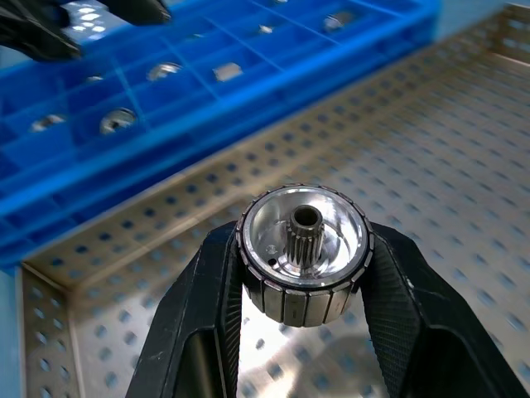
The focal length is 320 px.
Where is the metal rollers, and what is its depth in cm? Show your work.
Location: (304, 253)
Edges: (295, 184), (320, 323)
Size in pixels = √((320 − 295)² + (323 − 184)²) = 141 px
Real size ≈ 3.8 cm
Depth = focal length × real size / size in pixels = 320 × 3.8 / 141 = 8.6 cm
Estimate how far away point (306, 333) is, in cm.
16.4
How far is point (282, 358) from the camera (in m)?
0.16
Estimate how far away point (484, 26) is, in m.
0.27
